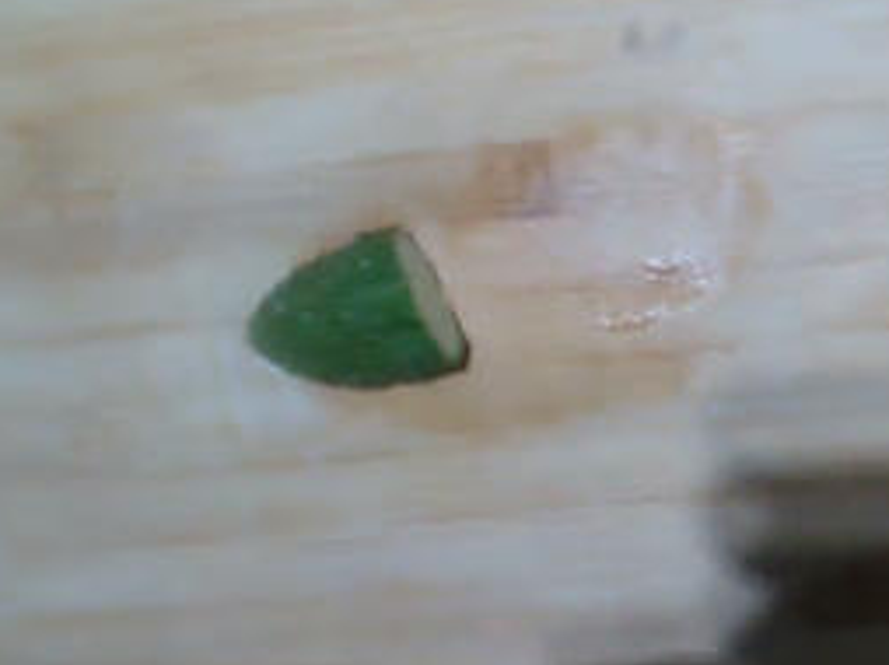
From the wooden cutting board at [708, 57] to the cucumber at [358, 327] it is 4.3 inches.
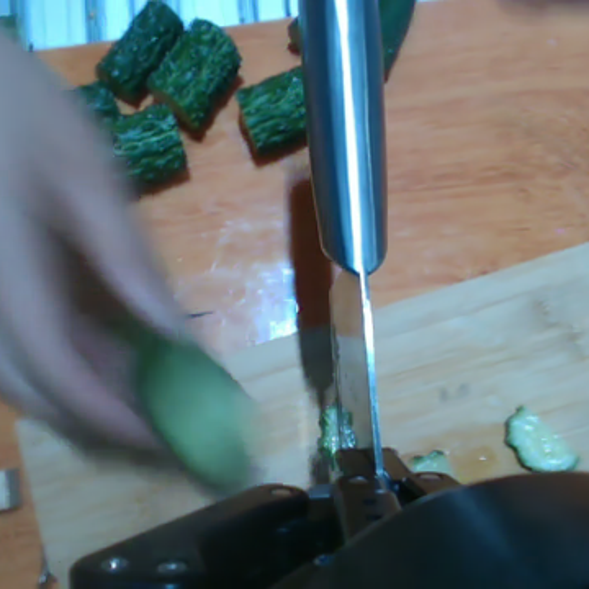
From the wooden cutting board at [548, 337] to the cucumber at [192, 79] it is 8.9 inches.
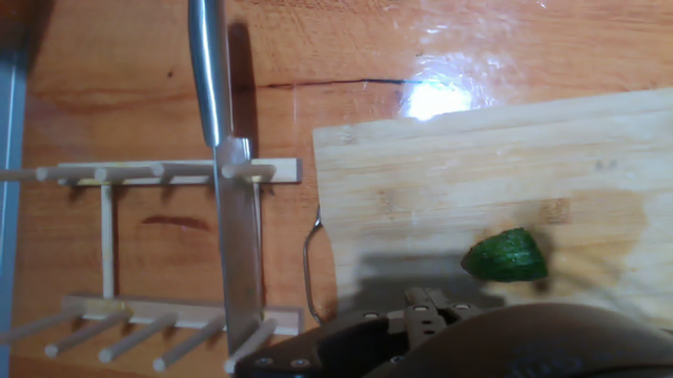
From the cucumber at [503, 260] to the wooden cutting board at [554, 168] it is 3.3 inches.
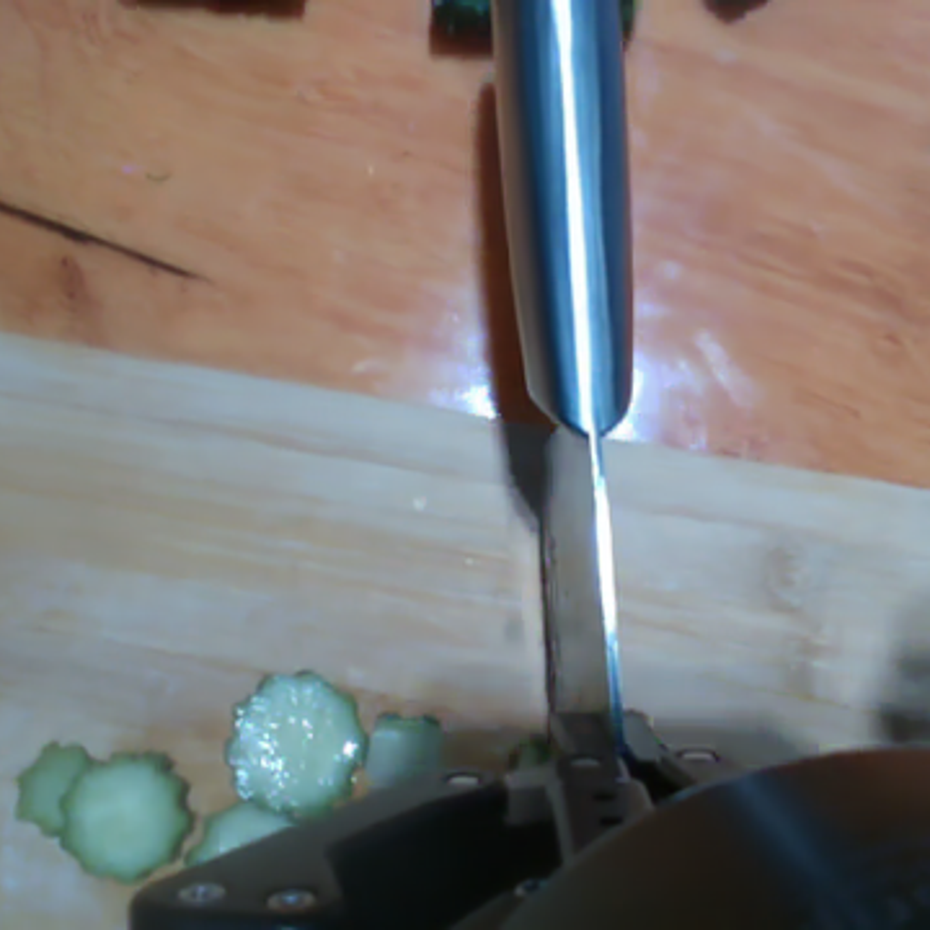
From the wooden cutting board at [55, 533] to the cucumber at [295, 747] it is 3.3 inches.
